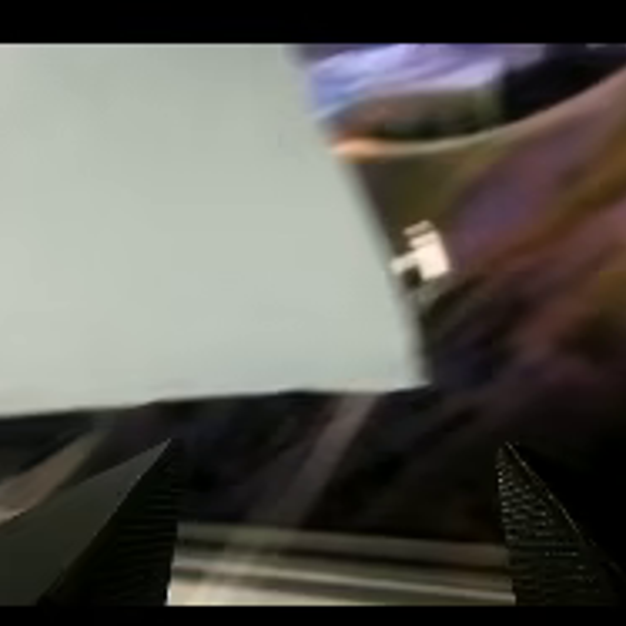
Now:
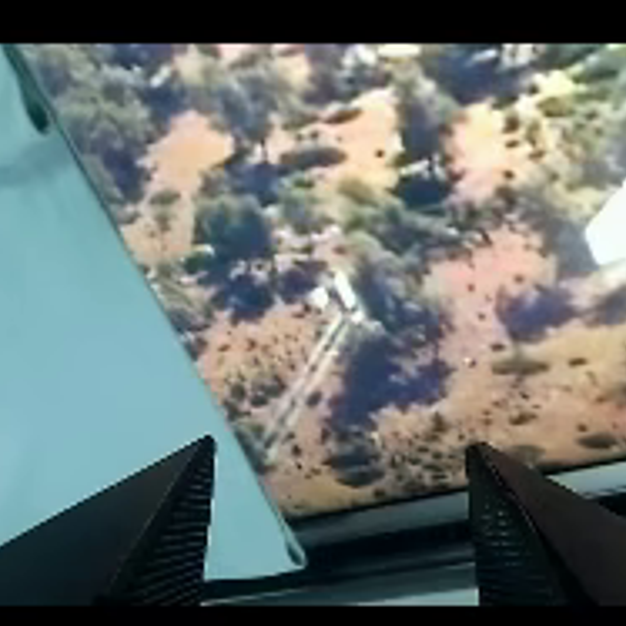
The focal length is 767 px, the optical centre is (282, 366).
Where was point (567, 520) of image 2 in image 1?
on the gripper
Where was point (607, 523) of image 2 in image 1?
on the gripper
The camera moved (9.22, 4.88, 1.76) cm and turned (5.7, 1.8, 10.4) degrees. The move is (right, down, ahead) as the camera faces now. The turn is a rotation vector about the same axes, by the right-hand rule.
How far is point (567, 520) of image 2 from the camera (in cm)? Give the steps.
In image 1: it moves with the camera, so can't triangulate
Depth by eye ≈ 13.3 cm
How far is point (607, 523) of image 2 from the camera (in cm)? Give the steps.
In image 1: it moves with the camera, so can't triangulate
Depth by eye ≈ 12.9 cm
